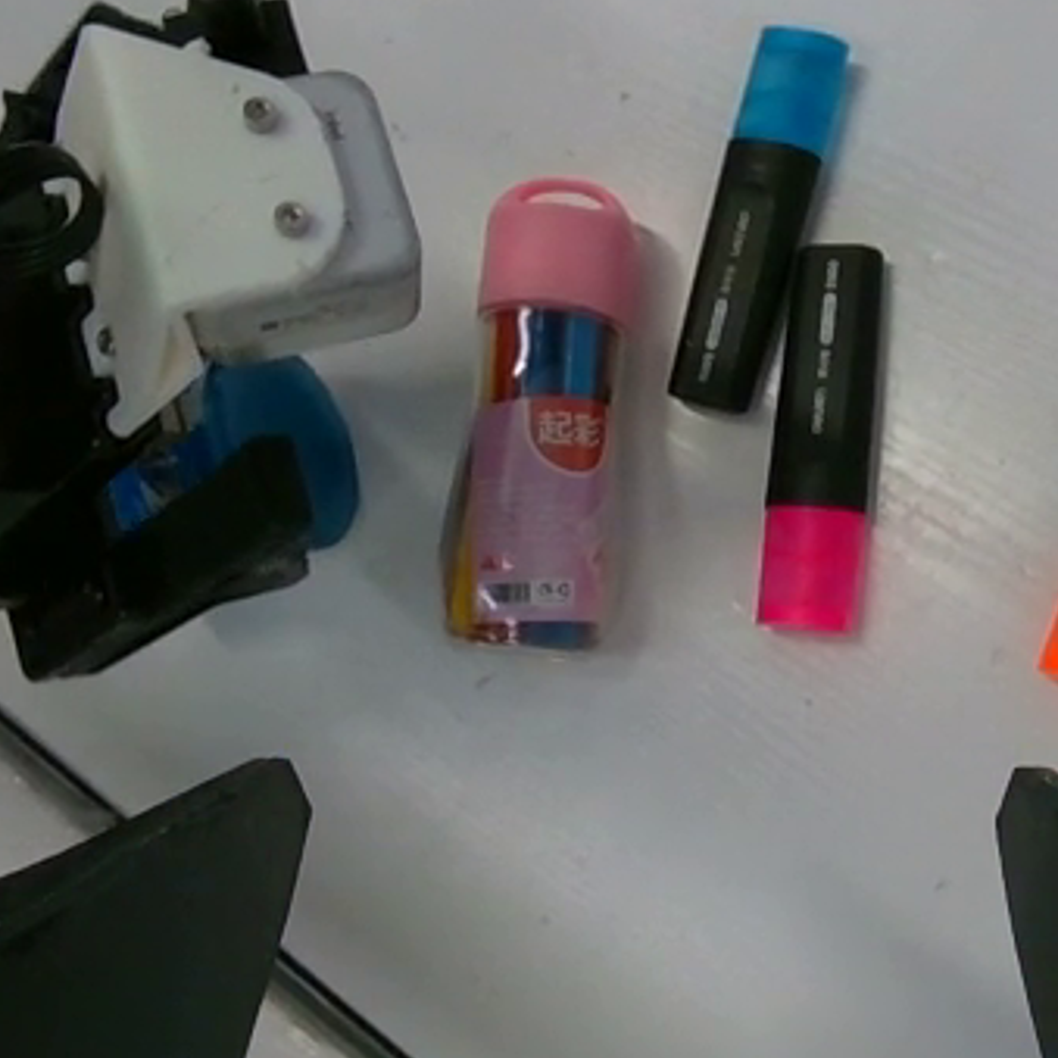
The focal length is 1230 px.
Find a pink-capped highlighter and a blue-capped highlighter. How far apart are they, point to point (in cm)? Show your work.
Pink-capped highlighter: at (828, 407), depth ≈ 32.6 cm
Blue-capped highlighter: at (784, 126), depth ≈ 33.2 cm
Offset in the image plane ≈ 7.9 cm
Depth offset = 33.2 - 32.6 = 0.6 cm
Straight-line distance = √(offset in the image plane² + depth offset²) = √(7.9² + 0.6²) = 7.9 cm
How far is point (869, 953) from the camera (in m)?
0.329
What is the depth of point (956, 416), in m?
0.328
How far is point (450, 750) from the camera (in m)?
0.372
